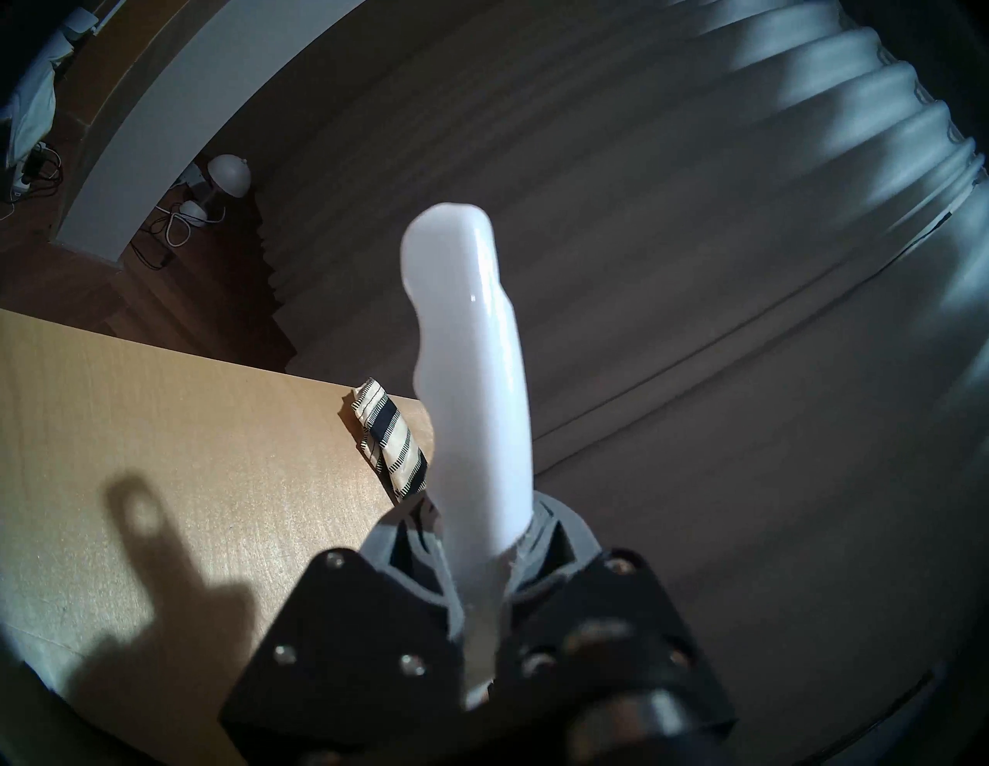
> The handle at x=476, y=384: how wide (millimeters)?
25 millimetres.
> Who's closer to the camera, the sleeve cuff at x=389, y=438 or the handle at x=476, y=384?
The handle.
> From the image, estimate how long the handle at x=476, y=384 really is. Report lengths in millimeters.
87 millimetres.
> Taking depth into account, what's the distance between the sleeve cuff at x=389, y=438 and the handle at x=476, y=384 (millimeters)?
222 millimetres.
